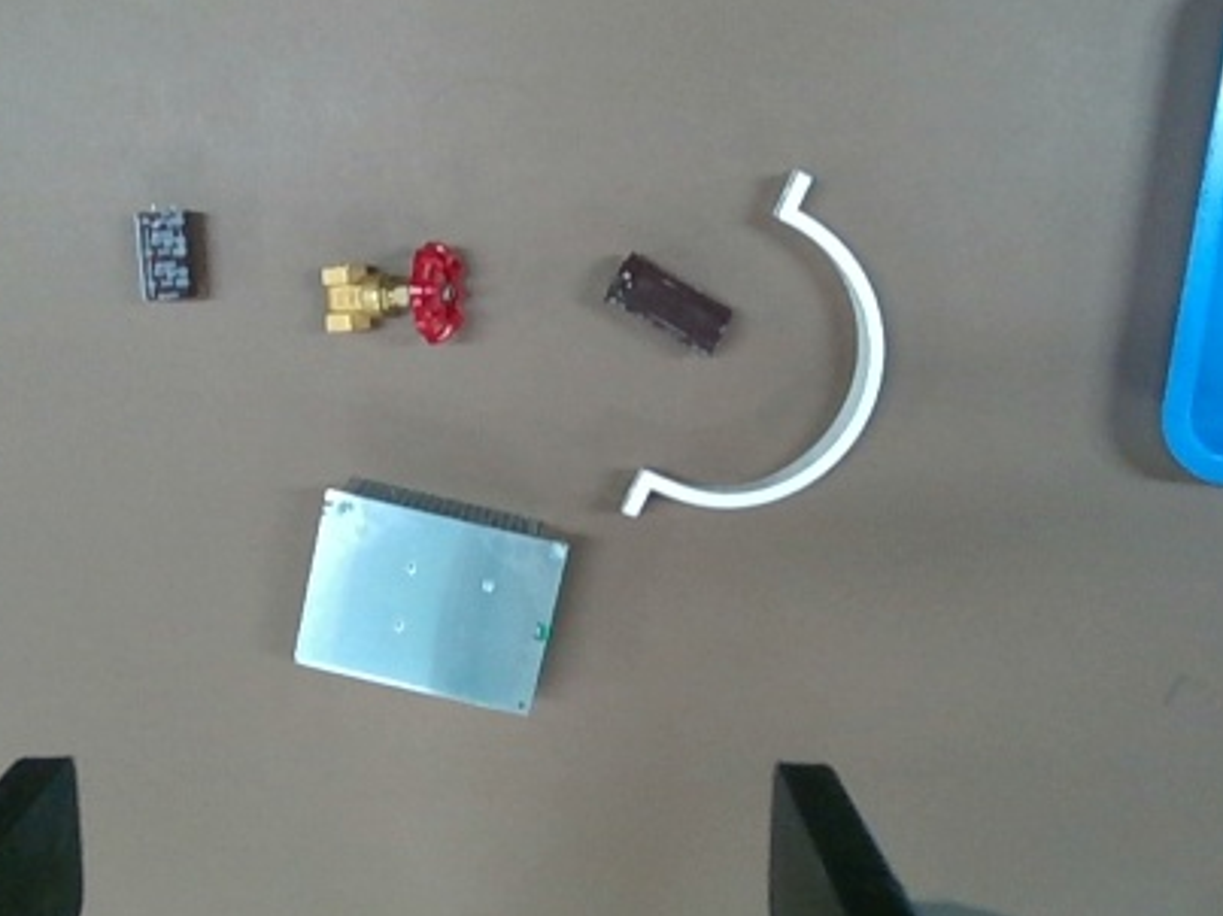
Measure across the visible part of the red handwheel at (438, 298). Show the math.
Real size ≈ 4.9 cm
Edges: (438, 244), (438, 341)
Size in the image = 341 − 244 = 97 px
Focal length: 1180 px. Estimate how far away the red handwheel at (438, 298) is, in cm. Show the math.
Depth = focal length × real size / size in the image = 1180 × 4.9 / 97 = 59.6 cm
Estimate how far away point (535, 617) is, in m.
0.619
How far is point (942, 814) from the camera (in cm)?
66.3
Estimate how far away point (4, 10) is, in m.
0.626
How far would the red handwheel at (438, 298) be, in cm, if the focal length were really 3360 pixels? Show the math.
Depth = focal length × real size / size in the image = 3360 × 4.9 / 97 = 169.7 cm
